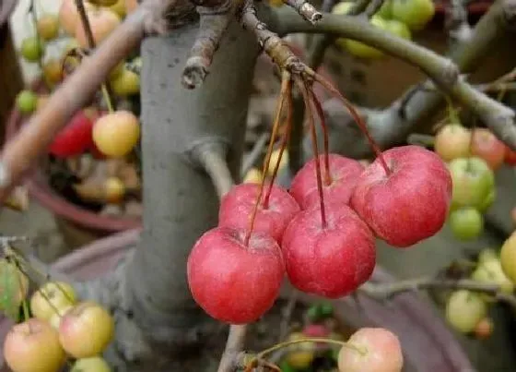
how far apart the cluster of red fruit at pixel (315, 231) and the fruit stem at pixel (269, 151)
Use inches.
0.9
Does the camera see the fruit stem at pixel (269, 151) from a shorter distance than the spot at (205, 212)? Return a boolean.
true
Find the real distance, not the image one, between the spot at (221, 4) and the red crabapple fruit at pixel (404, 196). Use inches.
2.8
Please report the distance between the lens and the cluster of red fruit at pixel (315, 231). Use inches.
12.3
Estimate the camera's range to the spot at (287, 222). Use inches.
12.9
